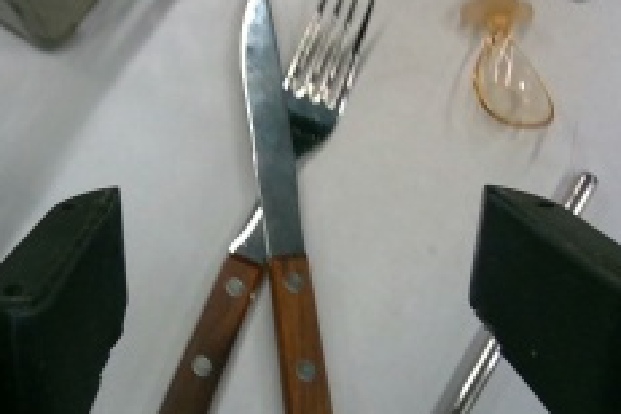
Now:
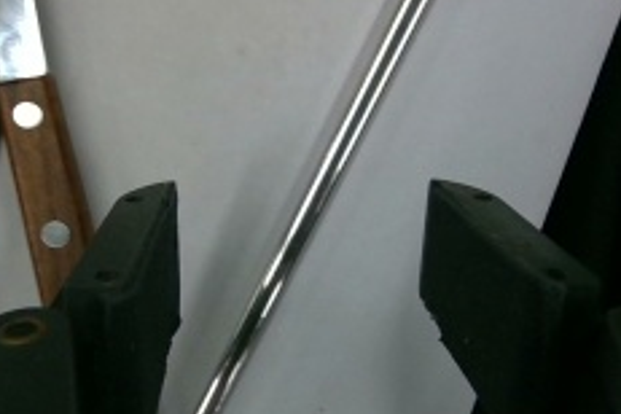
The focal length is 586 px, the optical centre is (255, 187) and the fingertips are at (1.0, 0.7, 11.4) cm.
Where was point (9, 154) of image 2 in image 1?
[274, 310]
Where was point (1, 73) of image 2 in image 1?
[275, 249]
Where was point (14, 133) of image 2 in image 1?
[282, 292]
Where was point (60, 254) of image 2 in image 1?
[307, 386]
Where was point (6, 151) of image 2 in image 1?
[271, 309]
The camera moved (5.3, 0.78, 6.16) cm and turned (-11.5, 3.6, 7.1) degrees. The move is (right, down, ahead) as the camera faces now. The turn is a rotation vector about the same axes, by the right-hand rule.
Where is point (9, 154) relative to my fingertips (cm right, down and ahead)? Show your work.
Same point in image 1: (274, 310)
Lens distortion: small
Corrected for the turn = (274, 310) rotated by (11.5, -3.6, -7.1) degrees = (245, 190)
Parallax in x = 245 − 9 = 236 px
Pixels from centre = 245 − 255 = -10 px
Depth = (focal length × move right − pixels from centre × move ahead) ÷ parallax = (586 × 5.3 − (-10) × 6.16) ÷ 236 = (3105.8 − (-61.6)) ÷ 236 = 3167.4 ÷ 236 = 13.4 cm
Right of the camera = (x − centre x) × depth ÷ focal length = (9 − 255) × 13.4 ÷ 586 = -5.6 cm
Down from the camera = (y − centre y) × depth ÷ focal length = (154 − 187) × 13.4 ÷ 586 = -0.8 cm
Offset = (right, down, depth) − fingertips = (-5.6, -0.8, 13.4) − (1.0, 0.7, 11.4) = (-6.6, -1.5, 2.0) cm
Between the fingers? no
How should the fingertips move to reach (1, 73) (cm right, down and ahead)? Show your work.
Same point in image 1: (275, 249)
Lens distortion: small
Corrected for the turn = (275, 249) rotated by (11.5, -3.6, -7.1) degrees = (238, 131)
Parallax in x = 238 − 1 = 237 px
Pixels from centre = 238 − 255 = -17 px
Depth = (focal length × move right − pixels from centre × move ahead) ÷ parallax = (586 × 5.3 − (-17) × 6.16) ÷ 237 = (3105.8 − (-104.72)) ÷ 237 = 3210.52 ÷ 237 = 13.5 cm
Right of the camera = (x − centre x) × depth ÷ focal length = (1 − 255) × 13.5 ÷ 586 = -5.9 cm
Down from the camera = (y − centre y) × depth ÷ focal length = (73 − 187) × 13.5 ÷ 586 = -2.6 cm
Offset = (right, down, depth) − fingertips = (-5.9, -2.6, 13.5) − (1.0, 0.7, 11.4) = (-6.9, -3.3, 2.1) cm
Between the fingers? no
